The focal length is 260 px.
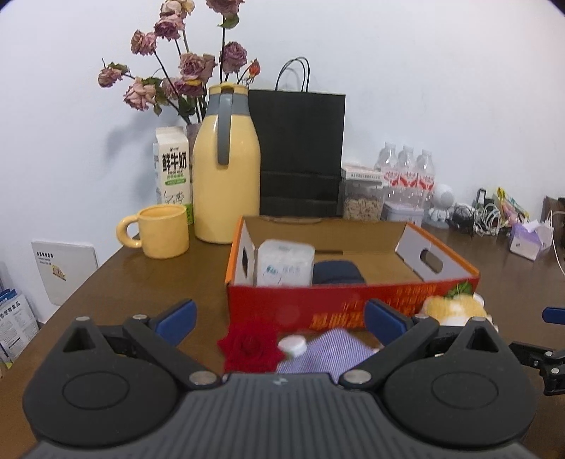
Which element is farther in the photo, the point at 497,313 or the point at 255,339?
the point at 497,313

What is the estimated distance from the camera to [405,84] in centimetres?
61.9

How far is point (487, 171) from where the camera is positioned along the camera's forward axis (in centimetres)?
70.7

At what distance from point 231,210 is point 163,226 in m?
0.133

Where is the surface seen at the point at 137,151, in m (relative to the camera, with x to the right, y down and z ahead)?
(-0.434, -0.255, 0.680)

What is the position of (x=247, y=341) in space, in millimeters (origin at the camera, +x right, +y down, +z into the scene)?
(-28, 90, 210)

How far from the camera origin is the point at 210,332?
0.280m

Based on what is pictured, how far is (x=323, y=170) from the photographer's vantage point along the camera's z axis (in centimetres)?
60.3

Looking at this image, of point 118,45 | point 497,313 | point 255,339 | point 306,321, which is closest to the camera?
point 255,339

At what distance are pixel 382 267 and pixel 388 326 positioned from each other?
14.32 inches

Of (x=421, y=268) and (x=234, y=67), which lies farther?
(x=234, y=67)

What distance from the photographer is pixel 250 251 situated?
1.420ft

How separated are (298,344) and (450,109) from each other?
0.826 metres

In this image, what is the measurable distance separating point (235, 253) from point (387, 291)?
18.2cm

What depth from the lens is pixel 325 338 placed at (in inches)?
10.33

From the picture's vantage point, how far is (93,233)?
2.528 ft

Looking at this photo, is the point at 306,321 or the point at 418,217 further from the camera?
the point at 418,217

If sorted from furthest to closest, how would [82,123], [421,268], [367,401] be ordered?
[82,123] > [421,268] > [367,401]

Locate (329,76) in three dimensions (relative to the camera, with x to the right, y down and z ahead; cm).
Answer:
(13.3, -43.6, 62.0)

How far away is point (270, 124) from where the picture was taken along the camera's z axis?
0.577 metres

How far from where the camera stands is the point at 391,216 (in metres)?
0.632

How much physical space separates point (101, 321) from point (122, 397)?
30.2cm

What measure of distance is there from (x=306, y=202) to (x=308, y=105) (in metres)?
0.233
